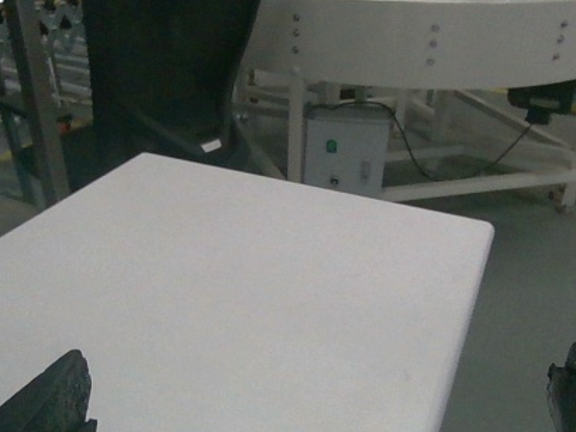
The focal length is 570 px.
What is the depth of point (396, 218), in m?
0.665
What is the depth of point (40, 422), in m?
0.084
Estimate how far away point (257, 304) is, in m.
0.531
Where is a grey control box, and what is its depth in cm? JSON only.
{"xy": [347, 137], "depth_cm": 177.8}
